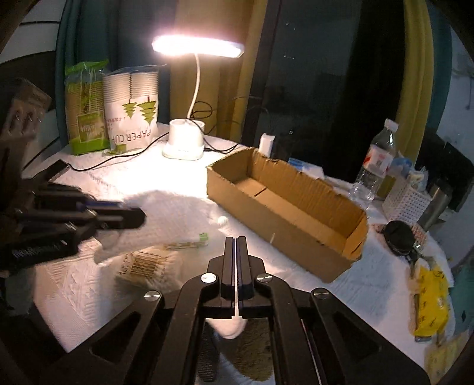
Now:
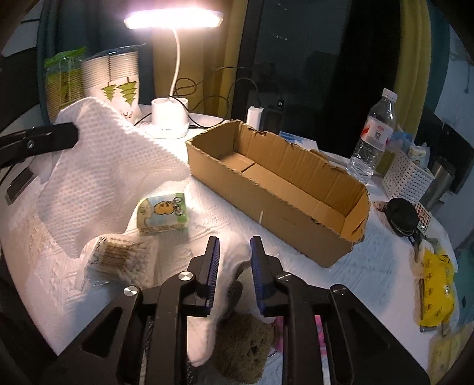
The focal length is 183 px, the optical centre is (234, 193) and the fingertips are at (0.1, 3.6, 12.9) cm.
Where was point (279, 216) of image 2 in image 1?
[288, 237]
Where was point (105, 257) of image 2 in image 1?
[133, 268]
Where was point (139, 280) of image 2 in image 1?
[166, 290]
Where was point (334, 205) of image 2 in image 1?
[337, 228]
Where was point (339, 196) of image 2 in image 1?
[341, 220]
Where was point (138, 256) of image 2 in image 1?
[166, 269]
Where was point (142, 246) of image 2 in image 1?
[169, 259]
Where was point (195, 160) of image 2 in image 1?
[213, 184]
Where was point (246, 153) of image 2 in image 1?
[258, 178]
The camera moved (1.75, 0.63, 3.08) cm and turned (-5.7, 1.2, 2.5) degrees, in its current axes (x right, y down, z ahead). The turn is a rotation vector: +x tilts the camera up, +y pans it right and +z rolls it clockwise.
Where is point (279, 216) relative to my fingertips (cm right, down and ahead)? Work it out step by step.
Same point in image 1: (288, 237)
Lens distortion: small
With the camera's turn undone = (288, 237) rotated by (5.7, -1.2, -2.5) degrees = (284, 216)
Shift in x = 284 - 279 = 5 px, too small to triangulate
Depth: about 20.3 cm
Right of the camera = (x - centre x) * depth / focal length = (279 - 234) * 20.3 / 183 = 5.0 cm
Down from the camera = (y - centre y) * depth / focal length = (216 - 193) * 20.3 / 183 = 2.6 cm
From the fingertips = (right, down, depth) - fingertips = (5.0, 2.6, 20.3) - (0.1, 3.6, 12.9) = (4.9, -1.0, 7.4) cm
Would the fingertips close on that exact spot? no
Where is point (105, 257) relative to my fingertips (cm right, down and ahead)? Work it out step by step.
Same point in image 1: (133, 268)
Lens distortion: too large to triangulate
Depth: about 13.8 cm
Right of the camera: about -12.6 cm
Down from the camera: about 6.3 cm
From the fingertips = (right, down, depth) - fingertips = (-12.6, 6.3, 13.8) - (0.1, 3.6, 12.9) = (-12.7, 2.7, 0.9) cm
Would the fingertips close on that exact spot? no
